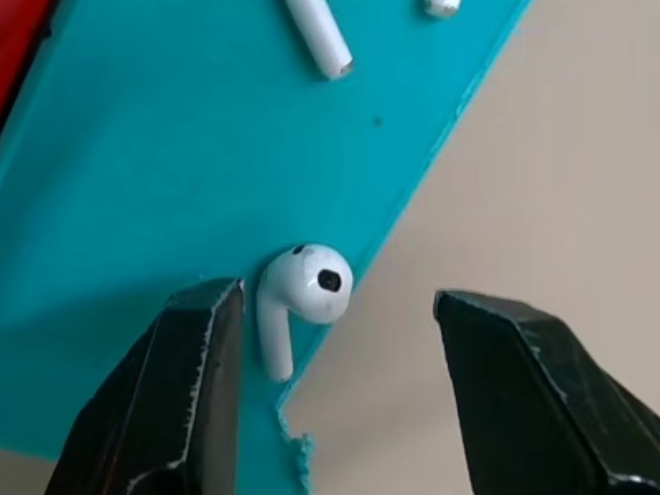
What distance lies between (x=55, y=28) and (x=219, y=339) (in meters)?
0.047

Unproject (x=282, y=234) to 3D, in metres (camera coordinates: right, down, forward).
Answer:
(-0.009, -0.002, 0.121)

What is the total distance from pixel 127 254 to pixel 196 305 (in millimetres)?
28

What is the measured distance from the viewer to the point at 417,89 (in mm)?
122

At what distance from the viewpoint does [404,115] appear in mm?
122

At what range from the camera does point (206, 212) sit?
11.4 cm

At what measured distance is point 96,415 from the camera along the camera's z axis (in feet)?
0.220

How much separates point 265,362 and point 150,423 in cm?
6.2

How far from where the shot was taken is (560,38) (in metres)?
0.129

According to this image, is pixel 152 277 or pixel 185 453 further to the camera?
pixel 152 277

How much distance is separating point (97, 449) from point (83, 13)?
65 mm

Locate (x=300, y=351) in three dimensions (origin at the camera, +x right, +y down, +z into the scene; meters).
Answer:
(-0.006, 0.021, 0.128)

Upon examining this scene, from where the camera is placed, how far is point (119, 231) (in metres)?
0.108

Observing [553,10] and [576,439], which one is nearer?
[576,439]

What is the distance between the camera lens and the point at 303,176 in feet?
0.390

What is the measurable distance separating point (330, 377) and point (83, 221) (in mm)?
57

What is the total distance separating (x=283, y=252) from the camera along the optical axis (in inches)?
4.80

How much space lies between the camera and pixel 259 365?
12.6 cm

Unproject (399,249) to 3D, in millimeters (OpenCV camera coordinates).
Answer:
(14, 0, 131)

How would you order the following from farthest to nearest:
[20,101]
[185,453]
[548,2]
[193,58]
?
[548,2], [193,58], [20,101], [185,453]

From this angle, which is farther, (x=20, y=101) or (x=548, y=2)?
(x=548, y=2)

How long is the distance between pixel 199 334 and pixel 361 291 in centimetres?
5.8

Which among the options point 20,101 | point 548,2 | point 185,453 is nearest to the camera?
point 185,453
